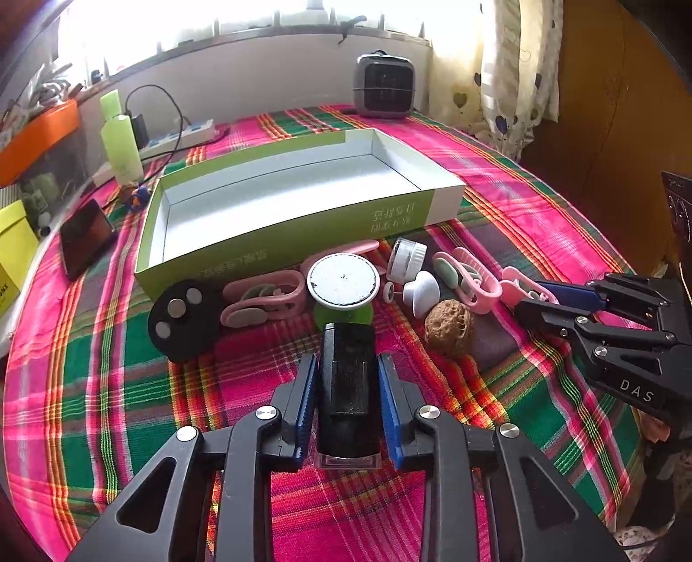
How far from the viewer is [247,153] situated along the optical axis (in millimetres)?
224

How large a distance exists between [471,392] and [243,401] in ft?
0.38

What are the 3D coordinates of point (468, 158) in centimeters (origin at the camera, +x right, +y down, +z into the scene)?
(17.4, -19.3, 31.6)

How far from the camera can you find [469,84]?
0.52 meters

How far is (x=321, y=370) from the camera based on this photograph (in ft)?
0.36

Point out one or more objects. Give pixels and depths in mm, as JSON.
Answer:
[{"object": "upright black cylinder", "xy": [348, 376], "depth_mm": 107}, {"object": "open green-and-white box", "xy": [277, 202], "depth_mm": 215}, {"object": "walnut", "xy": [449, 328], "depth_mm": 118}]

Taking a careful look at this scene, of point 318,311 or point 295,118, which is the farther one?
point 295,118

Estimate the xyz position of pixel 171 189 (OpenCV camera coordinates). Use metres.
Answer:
(-0.173, -0.104, 0.208)

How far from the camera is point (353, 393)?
0.336 feet

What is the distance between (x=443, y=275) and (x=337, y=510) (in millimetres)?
144

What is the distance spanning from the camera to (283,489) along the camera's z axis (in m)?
0.09

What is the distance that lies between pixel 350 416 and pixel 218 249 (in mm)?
108

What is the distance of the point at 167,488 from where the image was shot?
46mm

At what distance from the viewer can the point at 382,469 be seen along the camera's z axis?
0.10 meters

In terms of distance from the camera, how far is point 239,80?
1.404ft

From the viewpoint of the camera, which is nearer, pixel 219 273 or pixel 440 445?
pixel 440 445

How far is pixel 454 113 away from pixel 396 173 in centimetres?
57.9
